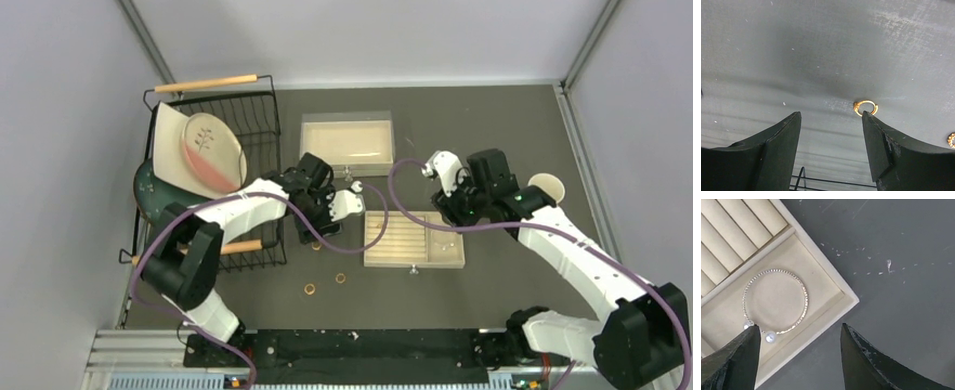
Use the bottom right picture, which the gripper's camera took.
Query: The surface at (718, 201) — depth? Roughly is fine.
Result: 21 centimetres
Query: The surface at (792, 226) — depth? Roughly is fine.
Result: 22 centimetres
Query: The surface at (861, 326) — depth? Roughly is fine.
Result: 27 centimetres
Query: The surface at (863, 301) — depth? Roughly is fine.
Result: 27 centimetres
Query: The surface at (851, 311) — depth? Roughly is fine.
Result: 27 centimetres
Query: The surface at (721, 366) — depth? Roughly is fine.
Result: 9 centimetres
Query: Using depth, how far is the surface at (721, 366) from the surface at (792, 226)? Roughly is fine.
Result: 15 centimetres
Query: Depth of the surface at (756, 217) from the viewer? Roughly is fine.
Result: 22 centimetres
